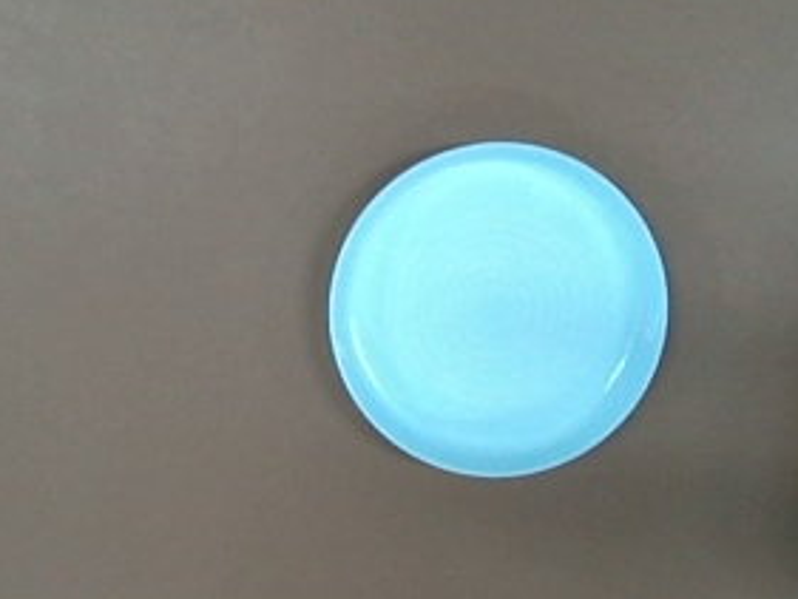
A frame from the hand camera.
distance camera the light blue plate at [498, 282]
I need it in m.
0.617 m.
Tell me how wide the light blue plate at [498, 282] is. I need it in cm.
18.5 cm.
